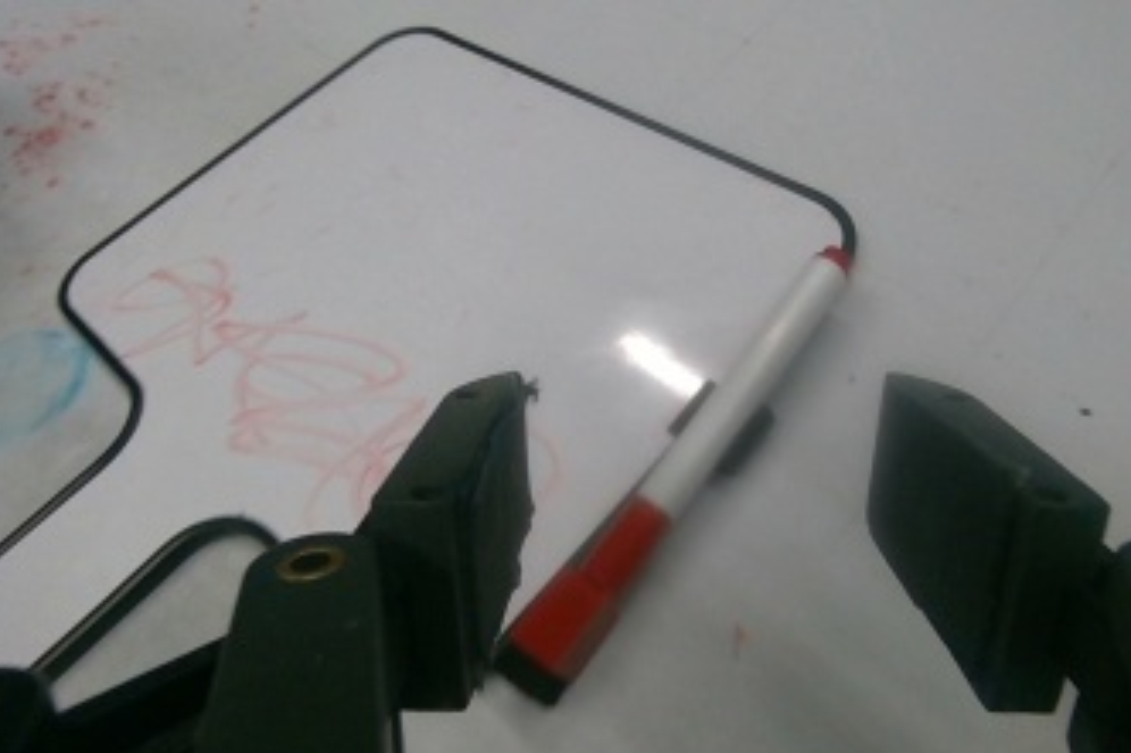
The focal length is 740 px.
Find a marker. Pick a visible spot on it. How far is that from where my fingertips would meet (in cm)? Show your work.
Where the fingertips would meet: pixel (701, 451), depth ~ 11.2 cm
Marker: pixel (556, 635), depth ~ 14.1 cm
Ahead = object depth - fingertip depth = 14.1 - 11.2 = 2.9 cm
Right of the fingertips ~ -2.5 cm
Down from the fingertips ~ 3.7 cm
Distance = sqrt(ahead**2 + right**2 + down**2) = sqrt(2.9**2 + (-2.5)**2 + 3.7**2) = 5.3 cm
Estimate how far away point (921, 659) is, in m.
0.14
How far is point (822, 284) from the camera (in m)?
0.18
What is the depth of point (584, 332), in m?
0.19
